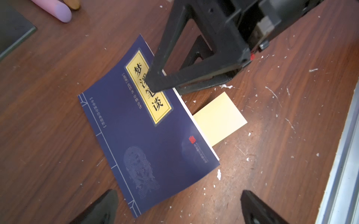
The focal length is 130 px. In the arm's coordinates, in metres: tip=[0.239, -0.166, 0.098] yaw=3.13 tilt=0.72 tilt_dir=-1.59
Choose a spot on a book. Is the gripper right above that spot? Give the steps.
Book: at (147, 135)
Spot straight below the gripper: (179, 175)
Offset right in the image ~ -0.041 m
Offset up in the image ~ 0.044 m
Image right, in the arm's axes = (cos(yaw), sin(yaw)) = (cos(3.13), sin(3.13)) = (-1.000, 0.012)
Image up, in the arm's axes = (-sin(yaw), cos(yaw)) = (-0.012, -1.000)
Move = offset right * image right + offset up * image up = -0.041 * (-1.000, 0.012) + 0.044 * (-0.012, -1.000) = (0.040, -0.044) m
Goal = tip + move = (0.239, -0.166) + (0.040, -0.044) = (0.279, -0.210) m
Length of the move = sqrt(0.040**2 + (-0.044)**2) = 0.059 m
Lined up (within 0.02 m)? 0.059 >= 0.02, so no
